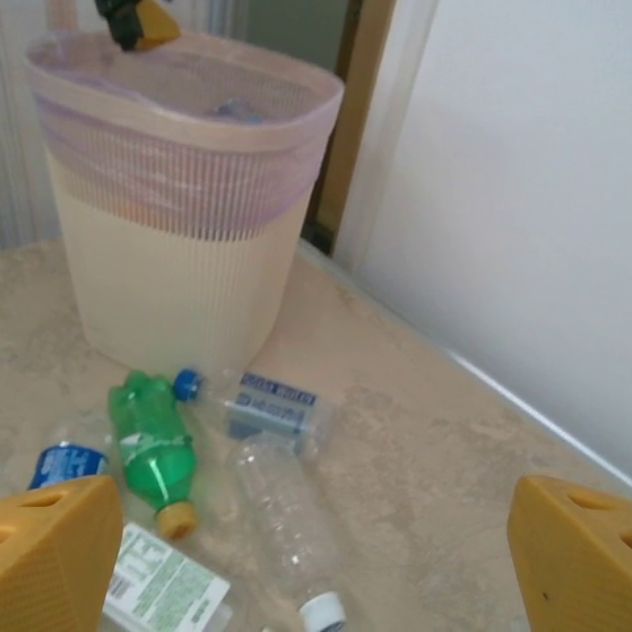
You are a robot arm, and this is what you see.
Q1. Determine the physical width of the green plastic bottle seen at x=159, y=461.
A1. 2.3 inches.

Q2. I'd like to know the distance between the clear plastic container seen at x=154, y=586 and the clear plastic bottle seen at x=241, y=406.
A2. 6.7 inches.

